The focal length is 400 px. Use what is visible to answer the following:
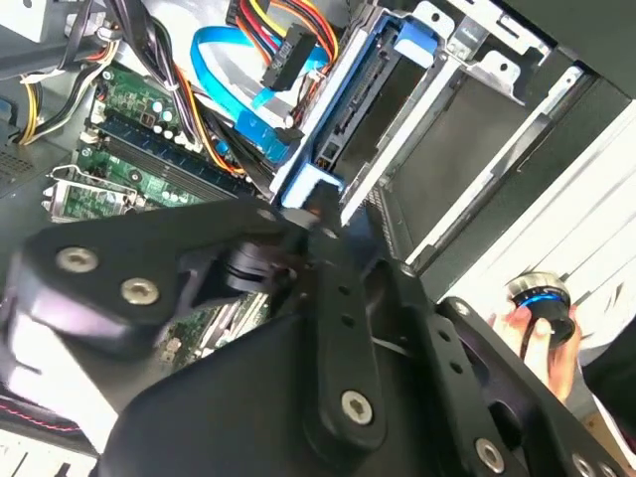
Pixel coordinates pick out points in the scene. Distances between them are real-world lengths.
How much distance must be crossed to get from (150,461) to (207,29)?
18.0 centimetres

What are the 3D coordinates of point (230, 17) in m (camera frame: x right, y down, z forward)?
(-0.037, -0.095, 0.170)

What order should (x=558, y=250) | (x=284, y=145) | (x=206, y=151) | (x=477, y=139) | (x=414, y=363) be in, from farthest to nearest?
(x=558, y=250), (x=206, y=151), (x=477, y=139), (x=284, y=145), (x=414, y=363)

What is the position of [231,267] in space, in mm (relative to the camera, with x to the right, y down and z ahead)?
(-22, 8, 104)

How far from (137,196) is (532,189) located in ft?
1.04

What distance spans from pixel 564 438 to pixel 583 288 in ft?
1.38

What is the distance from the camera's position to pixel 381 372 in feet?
0.27

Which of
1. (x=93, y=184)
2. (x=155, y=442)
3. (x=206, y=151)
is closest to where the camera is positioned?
(x=155, y=442)

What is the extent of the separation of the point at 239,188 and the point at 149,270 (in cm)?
27.1

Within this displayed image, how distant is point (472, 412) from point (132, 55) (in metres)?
0.34

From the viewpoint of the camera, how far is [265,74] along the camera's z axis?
0.15 metres

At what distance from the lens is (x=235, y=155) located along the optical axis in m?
0.27

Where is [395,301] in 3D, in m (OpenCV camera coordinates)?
(0.022, 0.018, 0.109)

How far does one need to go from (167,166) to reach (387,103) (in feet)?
0.69

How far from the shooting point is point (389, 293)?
0.11 m

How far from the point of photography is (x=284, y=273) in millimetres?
110

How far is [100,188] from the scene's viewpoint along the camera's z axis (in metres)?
0.34

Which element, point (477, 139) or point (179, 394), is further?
point (477, 139)

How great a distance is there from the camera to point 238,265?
4.11 inches

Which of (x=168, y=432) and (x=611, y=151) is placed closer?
(x=168, y=432)

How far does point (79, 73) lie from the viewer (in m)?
0.30

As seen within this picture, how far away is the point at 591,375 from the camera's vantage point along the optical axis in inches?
29.22

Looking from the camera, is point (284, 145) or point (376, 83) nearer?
point (284, 145)
